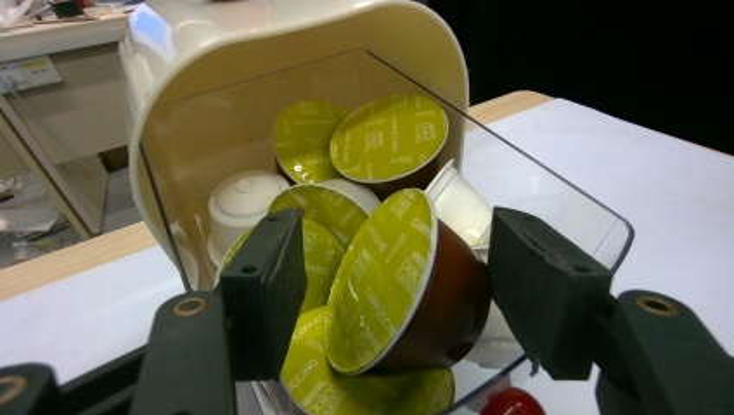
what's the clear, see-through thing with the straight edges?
a transparent plastic bin
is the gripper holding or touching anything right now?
Its jaws are on either side of a brown capsule with a green lid, but a firm grip isn't clear.
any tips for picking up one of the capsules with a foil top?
grip the rigid sides gently, don't puncture the foil
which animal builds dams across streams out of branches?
the beaver
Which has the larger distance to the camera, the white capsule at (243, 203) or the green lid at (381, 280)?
The white capsule is the farther one.
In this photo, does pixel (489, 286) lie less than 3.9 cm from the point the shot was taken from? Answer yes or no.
No
